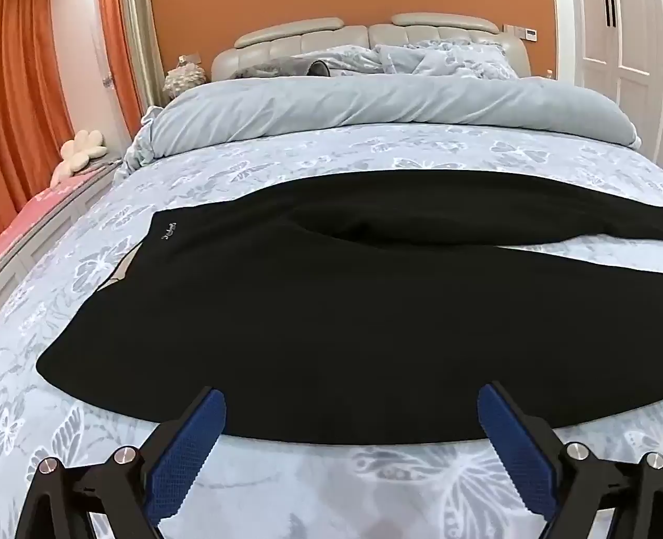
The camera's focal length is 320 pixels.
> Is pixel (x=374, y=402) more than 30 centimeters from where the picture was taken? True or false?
False.
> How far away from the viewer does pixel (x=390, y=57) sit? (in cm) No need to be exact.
110 centimeters.
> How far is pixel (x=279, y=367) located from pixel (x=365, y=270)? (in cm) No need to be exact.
11 centimeters.
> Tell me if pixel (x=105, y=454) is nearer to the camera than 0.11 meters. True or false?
False.
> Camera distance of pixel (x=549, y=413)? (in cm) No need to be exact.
16 centimeters.
